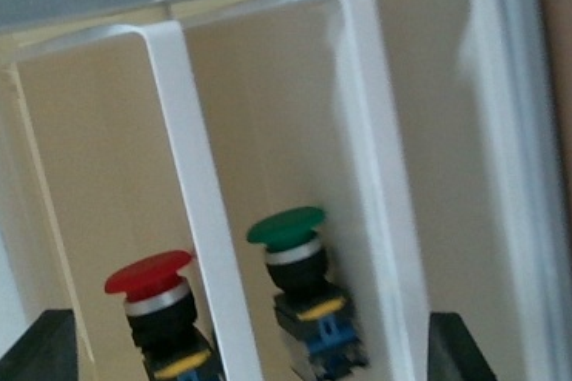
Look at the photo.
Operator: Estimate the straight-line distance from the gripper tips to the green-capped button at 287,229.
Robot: 113 millimetres
